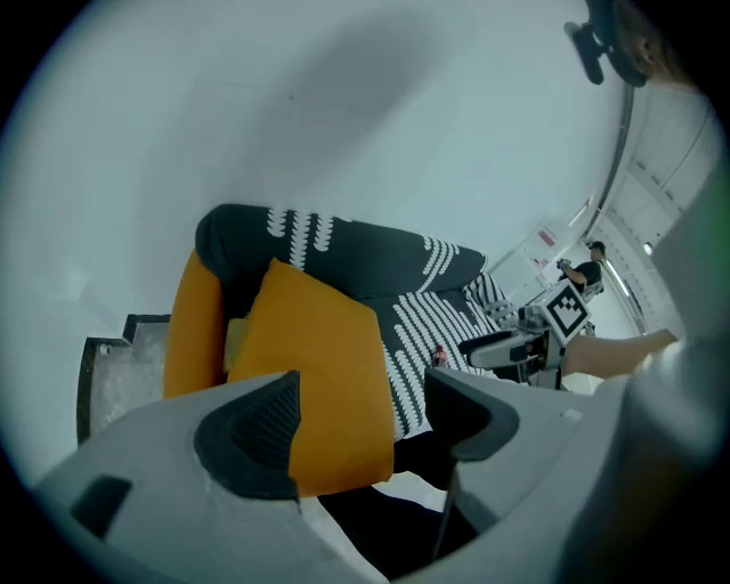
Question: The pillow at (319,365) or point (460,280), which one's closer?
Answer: the pillow at (319,365)

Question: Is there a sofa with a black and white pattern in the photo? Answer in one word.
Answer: Yes

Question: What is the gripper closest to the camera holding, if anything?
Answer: It doesn't appear to be holding anything, as its jaws are open.

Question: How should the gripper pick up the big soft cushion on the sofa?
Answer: Pinch it firmly by an edge or corner and lift slowly so the fabric doesn't slip.

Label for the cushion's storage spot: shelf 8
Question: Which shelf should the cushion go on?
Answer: Shelf 8

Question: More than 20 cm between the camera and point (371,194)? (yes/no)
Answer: yes

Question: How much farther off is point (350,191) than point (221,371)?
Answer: 14.5 cm

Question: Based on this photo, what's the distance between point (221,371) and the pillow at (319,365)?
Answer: 24.0 cm

